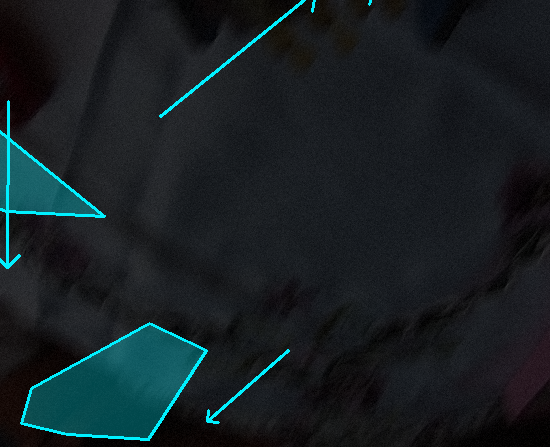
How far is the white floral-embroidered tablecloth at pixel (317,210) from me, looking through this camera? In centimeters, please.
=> Maybe 17.1 cm.
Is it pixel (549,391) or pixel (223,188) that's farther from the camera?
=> Farther: pixel (549,391)
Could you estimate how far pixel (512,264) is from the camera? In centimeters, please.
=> Approximately 18.2 cm.
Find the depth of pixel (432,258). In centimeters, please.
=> It's about 17.7 cm away.
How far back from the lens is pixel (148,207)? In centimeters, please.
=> Approximately 18.9 cm.
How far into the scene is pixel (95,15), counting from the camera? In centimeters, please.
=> The depth is 13.2 cm.
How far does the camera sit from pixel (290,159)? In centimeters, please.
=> About 15.7 cm from the camera.
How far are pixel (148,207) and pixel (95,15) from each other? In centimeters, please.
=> About 9.3 cm.
